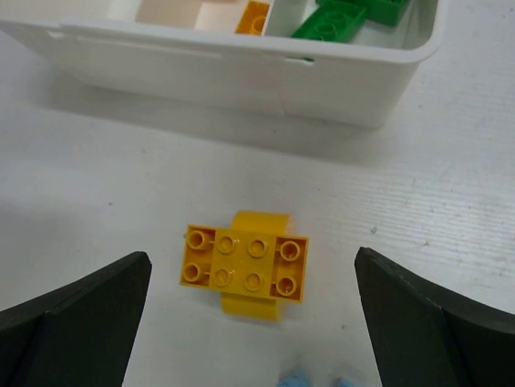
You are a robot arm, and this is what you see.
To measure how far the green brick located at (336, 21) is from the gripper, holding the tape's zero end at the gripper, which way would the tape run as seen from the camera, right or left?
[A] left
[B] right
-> B
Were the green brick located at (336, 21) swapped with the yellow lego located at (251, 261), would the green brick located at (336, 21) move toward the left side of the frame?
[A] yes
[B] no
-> A
